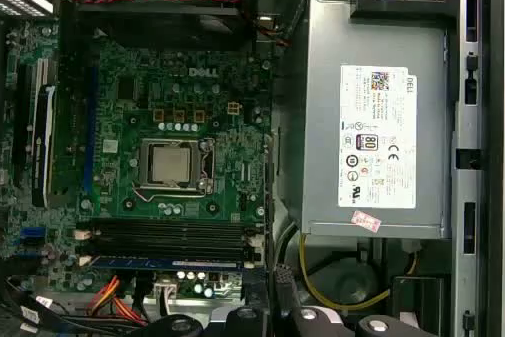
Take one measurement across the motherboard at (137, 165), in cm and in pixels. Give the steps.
Physical span ≈ 24.1 cm
Edge pixels: (1, 151), (268, 179)
Span in pixels = √((268 - 1)² + (179 - 151)²) = 268 px
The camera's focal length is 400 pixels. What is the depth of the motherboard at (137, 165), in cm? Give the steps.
Distance = focal length · physical span / span in pixels = 400 · 24.1 / 268 = 36.0 cm
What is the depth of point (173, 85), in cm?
35.5
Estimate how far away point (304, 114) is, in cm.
22.4
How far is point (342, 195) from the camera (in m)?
0.215
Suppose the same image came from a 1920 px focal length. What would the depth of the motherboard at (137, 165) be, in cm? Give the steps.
Distance = focal length · physical span / span in pixels = 1920 · 24.1 / 268 = 172.7 cm
